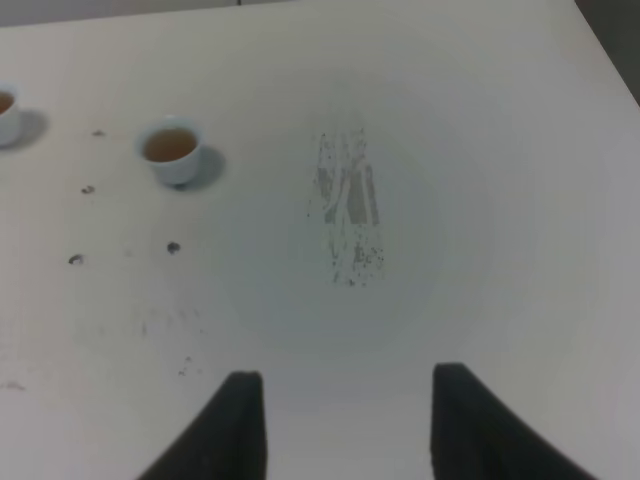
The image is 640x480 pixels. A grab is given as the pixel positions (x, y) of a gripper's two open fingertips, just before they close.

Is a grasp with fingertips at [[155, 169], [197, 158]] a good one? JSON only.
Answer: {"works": false, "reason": "too_narrow"}

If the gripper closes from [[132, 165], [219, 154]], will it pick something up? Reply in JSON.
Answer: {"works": true}

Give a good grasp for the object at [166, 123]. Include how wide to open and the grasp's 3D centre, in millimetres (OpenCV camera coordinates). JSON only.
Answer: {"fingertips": [[129, 176], [221, 152]], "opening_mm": 77, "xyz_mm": [-123, -65, 514]}

